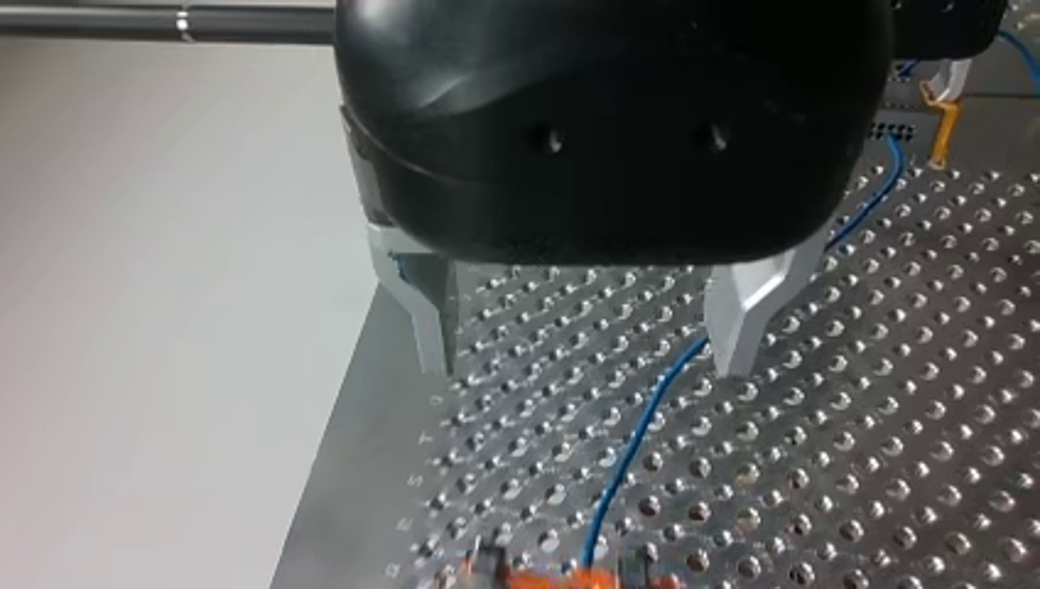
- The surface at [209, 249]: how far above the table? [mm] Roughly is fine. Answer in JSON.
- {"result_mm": 0}
